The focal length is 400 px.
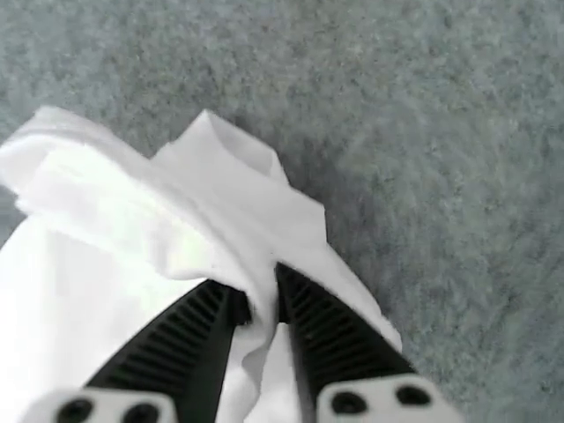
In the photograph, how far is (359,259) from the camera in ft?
0.628

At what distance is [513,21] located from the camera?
192 millimetres

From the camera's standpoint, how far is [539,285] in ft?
0.600

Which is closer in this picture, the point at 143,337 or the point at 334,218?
the point at 143,337

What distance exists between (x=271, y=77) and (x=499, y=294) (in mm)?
151

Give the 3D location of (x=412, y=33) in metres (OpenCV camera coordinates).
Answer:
(0.064, -0.088, 0.196)

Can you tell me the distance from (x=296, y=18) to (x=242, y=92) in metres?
0.046

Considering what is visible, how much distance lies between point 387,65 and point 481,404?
0.165 m

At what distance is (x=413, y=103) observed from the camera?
0.193 metres

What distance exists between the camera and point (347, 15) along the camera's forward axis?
0.200 m

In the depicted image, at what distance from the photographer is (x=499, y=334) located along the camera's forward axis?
0.184 m

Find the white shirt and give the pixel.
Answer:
[132,228]

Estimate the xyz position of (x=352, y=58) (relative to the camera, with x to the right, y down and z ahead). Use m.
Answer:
(0.035, -0.077, 0.198)

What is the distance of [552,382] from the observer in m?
0.180

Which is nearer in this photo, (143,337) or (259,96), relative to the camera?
(143,337)

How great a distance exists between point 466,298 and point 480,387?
0.134 ft

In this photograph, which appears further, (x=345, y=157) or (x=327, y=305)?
(x=345, y=157)

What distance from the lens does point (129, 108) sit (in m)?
0.206
